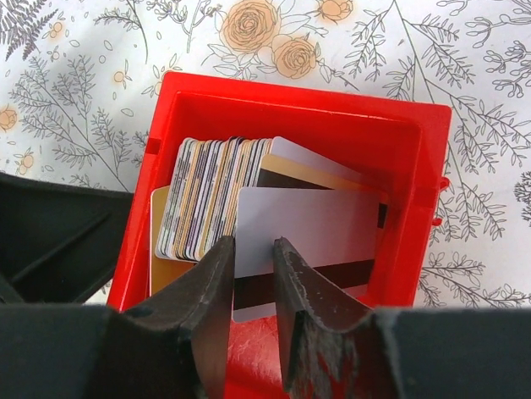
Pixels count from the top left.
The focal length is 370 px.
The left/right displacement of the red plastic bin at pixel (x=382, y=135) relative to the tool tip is 2.1 in right.
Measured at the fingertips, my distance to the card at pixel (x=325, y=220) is 1.3 in.
